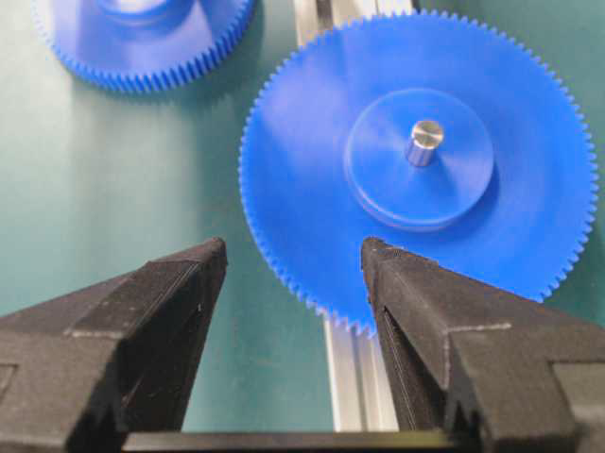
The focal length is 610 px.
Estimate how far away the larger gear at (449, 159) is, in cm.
26.3
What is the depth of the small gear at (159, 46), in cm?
33.7
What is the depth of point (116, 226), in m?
0.316
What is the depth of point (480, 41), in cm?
28.1
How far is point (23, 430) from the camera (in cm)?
7.8
